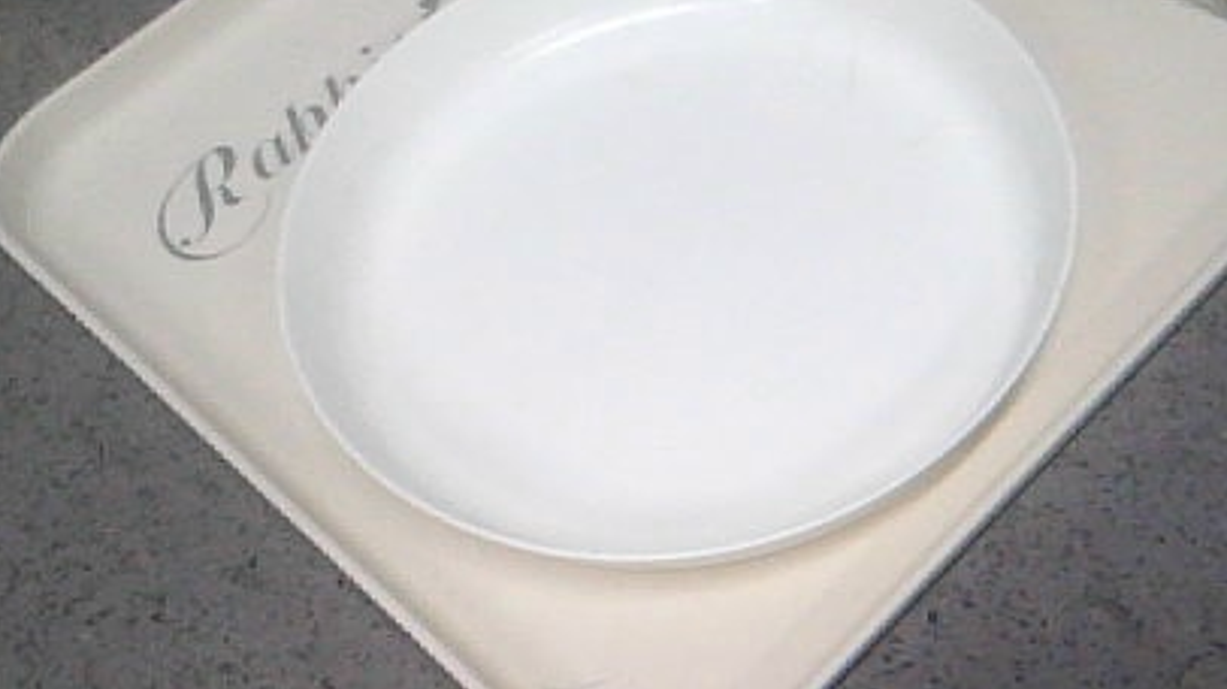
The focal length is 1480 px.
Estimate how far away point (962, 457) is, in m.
0.323
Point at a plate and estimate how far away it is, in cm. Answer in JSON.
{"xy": [681, 240], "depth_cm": 35.8}
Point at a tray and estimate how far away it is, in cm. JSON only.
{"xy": [137, 188], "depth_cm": 38.6}
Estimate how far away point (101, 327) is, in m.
0.353
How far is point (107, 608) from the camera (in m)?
0.328
